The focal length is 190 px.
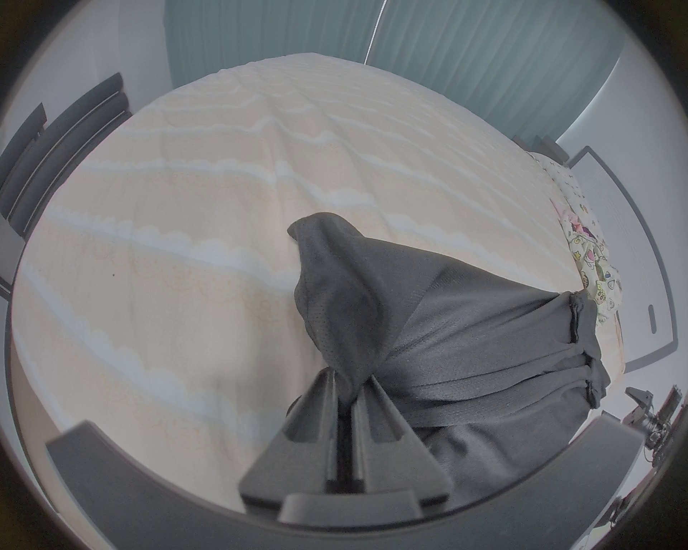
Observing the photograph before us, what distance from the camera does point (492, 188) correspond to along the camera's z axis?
0.754 ft

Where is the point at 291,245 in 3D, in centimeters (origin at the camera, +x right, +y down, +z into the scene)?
(-3.0, -1.7, 10.6)

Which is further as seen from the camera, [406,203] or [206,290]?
[406,203]

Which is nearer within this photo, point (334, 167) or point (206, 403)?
point (206, 403)

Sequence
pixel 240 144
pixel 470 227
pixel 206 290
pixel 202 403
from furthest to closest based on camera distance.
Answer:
1. pixel 470 227
2. pixel 240 144
3. pixel 206 290
4. pixel 202 403

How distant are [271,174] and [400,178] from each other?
117mm

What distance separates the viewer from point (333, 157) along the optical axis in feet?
0.494

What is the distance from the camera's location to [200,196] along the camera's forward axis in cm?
10.6

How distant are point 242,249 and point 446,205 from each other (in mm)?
184

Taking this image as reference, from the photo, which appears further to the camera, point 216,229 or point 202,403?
point 216,229

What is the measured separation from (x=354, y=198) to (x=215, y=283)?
0.110 metres

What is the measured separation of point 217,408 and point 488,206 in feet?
1.053

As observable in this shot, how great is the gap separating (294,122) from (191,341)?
0.223 meters

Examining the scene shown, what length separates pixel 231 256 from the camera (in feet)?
0.311

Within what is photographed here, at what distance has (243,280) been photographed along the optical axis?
0.092 m

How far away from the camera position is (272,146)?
13.9 centimetres

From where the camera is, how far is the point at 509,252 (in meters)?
0.169

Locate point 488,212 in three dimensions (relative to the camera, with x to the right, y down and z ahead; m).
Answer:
(0.184, -0.078, 0.190)

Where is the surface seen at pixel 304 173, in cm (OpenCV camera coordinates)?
(-3.0, -7.8, 13.3)

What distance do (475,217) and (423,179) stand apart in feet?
0.236

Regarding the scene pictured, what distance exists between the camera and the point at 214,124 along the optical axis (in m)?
0.146

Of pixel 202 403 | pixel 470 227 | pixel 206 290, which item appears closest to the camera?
pixel 202 403

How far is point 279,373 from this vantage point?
0.079m
